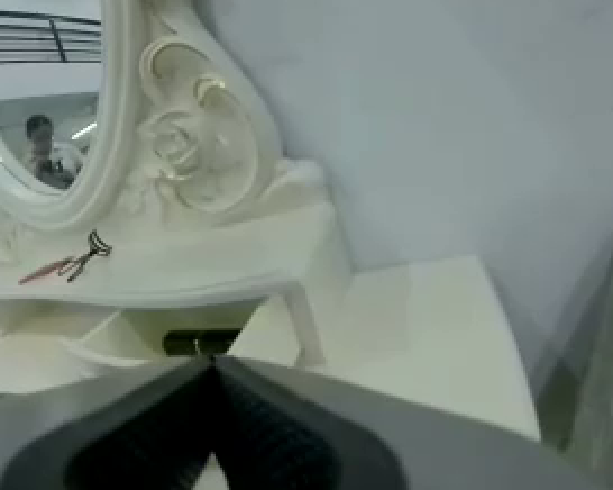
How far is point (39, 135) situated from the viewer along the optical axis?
419 millimetres

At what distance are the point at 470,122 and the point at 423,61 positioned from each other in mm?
67

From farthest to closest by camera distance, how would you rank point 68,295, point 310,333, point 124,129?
1. point 124,129
2. point 68,295
3. point 310,333

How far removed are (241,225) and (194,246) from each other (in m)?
0.05

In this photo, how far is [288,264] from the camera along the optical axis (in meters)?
0.23

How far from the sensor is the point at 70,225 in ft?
1.31

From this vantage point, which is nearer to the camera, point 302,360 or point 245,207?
point 302,360

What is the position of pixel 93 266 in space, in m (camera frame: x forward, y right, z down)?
(0.352, -0.249, 0.033)

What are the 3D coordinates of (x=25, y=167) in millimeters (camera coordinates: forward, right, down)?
(451, -486, -123)

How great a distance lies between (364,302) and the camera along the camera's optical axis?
32.3 cm

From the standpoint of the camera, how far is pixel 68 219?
39.6cm

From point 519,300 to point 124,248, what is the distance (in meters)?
0.45

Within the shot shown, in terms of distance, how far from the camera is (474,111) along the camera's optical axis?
0.922 feet

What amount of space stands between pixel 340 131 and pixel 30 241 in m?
0.54

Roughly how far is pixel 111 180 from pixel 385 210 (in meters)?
0.31

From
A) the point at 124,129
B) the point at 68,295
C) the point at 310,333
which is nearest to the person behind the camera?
the point at 310,333

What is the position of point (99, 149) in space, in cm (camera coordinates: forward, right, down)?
(33.1, -23.6, -10.7)

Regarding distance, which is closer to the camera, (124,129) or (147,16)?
(147,16)

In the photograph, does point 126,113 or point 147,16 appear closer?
point 147,16

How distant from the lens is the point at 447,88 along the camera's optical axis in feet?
0.91

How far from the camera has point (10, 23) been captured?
0.35m

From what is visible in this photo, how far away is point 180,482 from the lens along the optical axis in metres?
0.09

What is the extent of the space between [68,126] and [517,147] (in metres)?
0.56
